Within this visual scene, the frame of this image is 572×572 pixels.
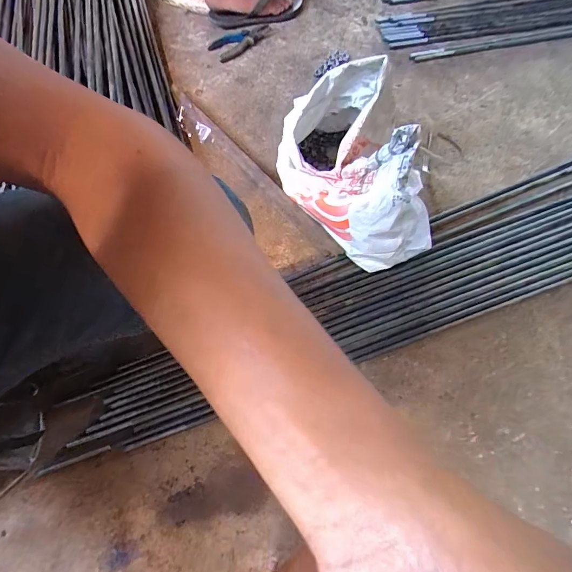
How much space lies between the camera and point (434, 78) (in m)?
0.916

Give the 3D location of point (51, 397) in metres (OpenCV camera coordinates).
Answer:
(-0.390, 0.185, 0.576)

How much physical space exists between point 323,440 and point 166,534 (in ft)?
1.773

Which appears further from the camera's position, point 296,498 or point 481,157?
point 481,157

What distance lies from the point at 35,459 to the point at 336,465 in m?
0.622

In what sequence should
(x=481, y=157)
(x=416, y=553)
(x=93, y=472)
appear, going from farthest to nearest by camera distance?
(x=481, y=157)
(x=93, y=472)
(x=416, y=553)

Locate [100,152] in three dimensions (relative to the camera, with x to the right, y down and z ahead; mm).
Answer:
(-97, -69, 183)

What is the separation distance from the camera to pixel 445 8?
983mm

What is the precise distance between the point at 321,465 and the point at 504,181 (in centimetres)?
84.7

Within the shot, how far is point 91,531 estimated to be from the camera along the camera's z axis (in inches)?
20.31

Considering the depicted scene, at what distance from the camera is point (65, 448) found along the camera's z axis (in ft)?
1.805

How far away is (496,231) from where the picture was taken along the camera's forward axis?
28.97 inches

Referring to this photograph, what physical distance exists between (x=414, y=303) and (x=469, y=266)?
0.451 ft

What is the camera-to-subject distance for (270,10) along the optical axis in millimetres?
981

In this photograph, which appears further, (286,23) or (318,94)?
(286,23)

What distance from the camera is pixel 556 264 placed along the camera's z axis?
0.714 m

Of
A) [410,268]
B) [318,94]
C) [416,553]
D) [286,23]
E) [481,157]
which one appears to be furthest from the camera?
[286,23]

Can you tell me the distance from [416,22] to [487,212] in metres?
0.587

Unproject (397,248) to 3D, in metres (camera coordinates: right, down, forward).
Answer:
(0.191, -0.063, 0.618)

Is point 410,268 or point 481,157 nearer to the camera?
point 410,268

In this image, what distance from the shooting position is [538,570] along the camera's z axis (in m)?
0.094

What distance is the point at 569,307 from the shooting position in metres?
0.679

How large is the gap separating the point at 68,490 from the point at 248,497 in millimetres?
279
